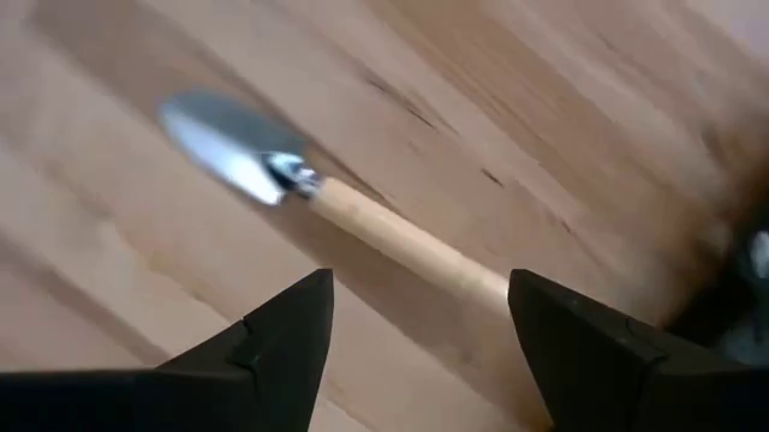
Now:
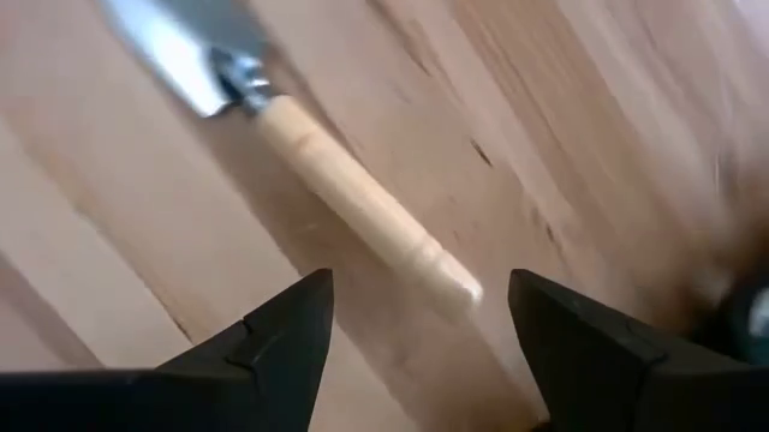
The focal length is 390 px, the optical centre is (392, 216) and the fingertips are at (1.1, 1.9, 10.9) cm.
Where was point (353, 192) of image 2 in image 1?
[400, 239]
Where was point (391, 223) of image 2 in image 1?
[432, 256]
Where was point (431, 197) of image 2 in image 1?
[461, 223]
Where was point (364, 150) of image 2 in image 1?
[398, 200]
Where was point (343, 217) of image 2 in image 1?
[397, 260]
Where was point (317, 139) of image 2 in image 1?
[364, 206]
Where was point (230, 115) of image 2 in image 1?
[289, 201]
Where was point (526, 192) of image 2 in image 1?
[537, 199]
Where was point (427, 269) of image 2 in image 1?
[473, 286]
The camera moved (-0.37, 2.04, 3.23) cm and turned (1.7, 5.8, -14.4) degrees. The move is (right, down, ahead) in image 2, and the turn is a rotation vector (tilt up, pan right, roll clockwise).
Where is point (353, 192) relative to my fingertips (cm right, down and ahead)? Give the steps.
Same point in image 1: (400, 239)
Lens distortion: small
Corrected for the turn = (400, 239) rotated by (-1.7, -5.8, 14.4) degrees = (353, 247)
Parallax in y = 247 - 192 = 55 px
Pixels from centre = 247 - 216 = 31 px
Depth = (focal length * move down - pixels from centre * move ahead) / parallax = (390 * 2.04 - 31 * 3.23) / 55 = (795.6 - 100.13) / 55 = 695.47 / 55 = 12.6 cm
Right of the camera = (x - centre x) * depth / focal length = (353 - 392) * 12.6 / 390 = -1.3 cm
Down from the camera = (y - centre y) * depth / focal length = (192 - 216) * 12.6 / 390 = -0.8 cm
Offset = (right, down, depth) - fingertips = (-1.3, -0.8, 12.6) - (1.1, 1.9, 10.9) = (-2.4, -2.7, 1.7) cm
Between the fingers? no
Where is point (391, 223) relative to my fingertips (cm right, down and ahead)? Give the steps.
Same point in image 1: (432, 256)
Lens distortion: small
Corrected for the turn = (432, 256) rotated by (-1.7, -5.8, 14.4) degrees = (380, 271)
Parallax in y = 271 - 223 = 48 px
Pixels from centre = 271 - 216 = 55 px
Depth = (focal length * move down - pixels from centre * move ahead) / parallax = (390 * 2.04 - 55 * 3.23) / 48 = (795.6 - 177.65) / 48 = 617.95 / 48 = 12.9 cm
Right of the camera = (x - centre x) * depth / focal length = (391 - 392) * 12.9 / 390 = 0.0 cm
Down from the camera = (y - centre y) * depth / focal length = (223 - 216) * 12.9 / 390 = 0.2 cm
Offset = (right, down, depth) - fingertips = (0.0, 0.2, 12.9) - (1.1, 1.9, 10.9) = (-1.1, -1.7, 2.0) cm
Between the fingers? no
